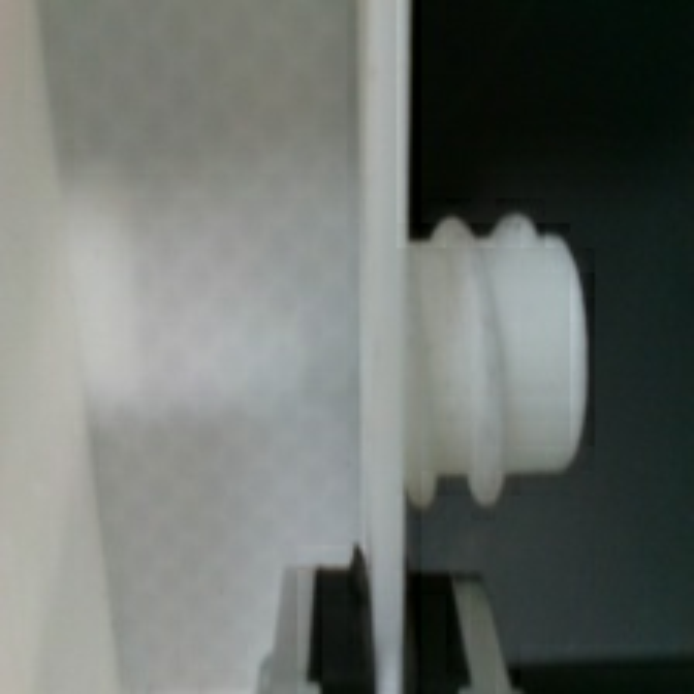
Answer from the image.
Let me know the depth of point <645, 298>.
11.1 centimetres
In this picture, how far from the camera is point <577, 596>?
12.4 centimetres
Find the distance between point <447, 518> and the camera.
11.7 centimetres
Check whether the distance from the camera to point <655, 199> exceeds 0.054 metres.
yes
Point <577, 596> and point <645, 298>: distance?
4.5 centimetres
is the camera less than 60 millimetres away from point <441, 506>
no
